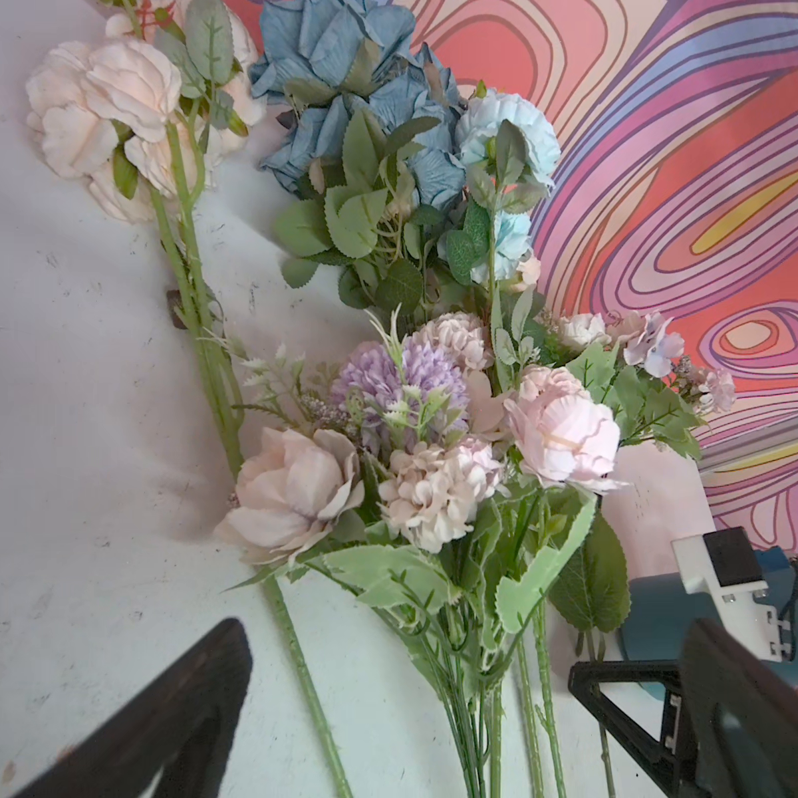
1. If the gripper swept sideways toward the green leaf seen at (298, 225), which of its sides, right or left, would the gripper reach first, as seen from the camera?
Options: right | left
right
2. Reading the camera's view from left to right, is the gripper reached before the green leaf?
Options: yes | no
no
